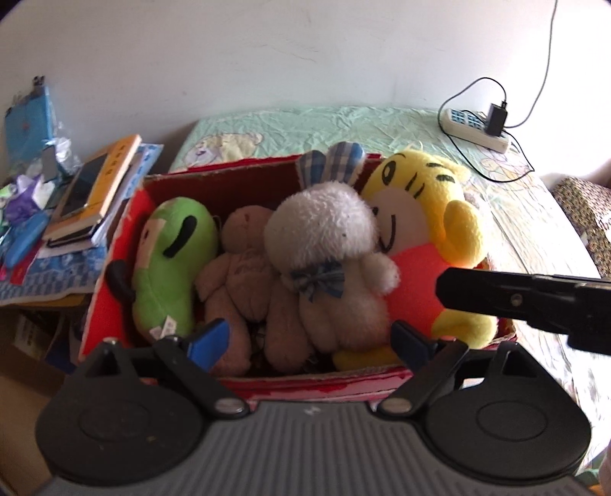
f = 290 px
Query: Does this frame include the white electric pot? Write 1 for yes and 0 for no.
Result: 0
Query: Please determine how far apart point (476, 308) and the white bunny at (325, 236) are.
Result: 9.7 cm
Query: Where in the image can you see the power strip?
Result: (474, 126)
